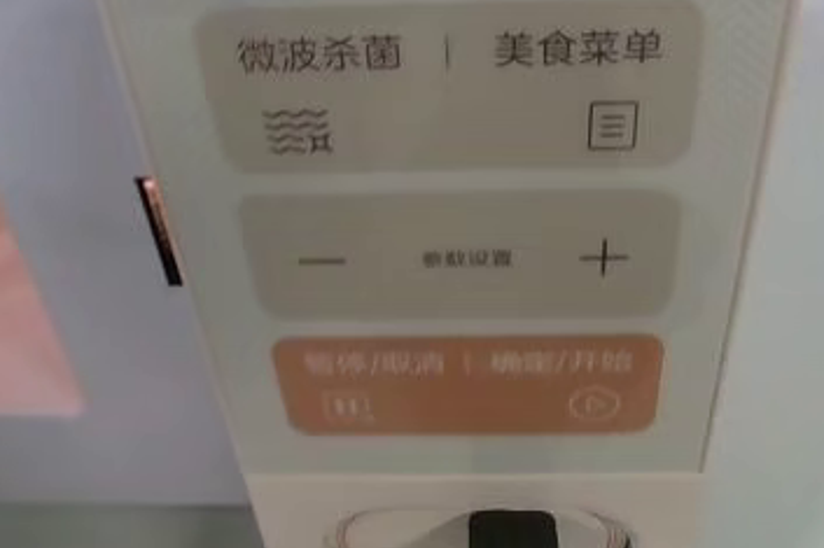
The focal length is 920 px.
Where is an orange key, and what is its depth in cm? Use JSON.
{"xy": [468, 383], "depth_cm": 14.2}
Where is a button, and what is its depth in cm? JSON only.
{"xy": [400, 544], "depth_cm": 17.2}
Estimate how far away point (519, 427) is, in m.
0.149
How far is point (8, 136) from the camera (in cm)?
11.7
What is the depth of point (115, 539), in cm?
22.3
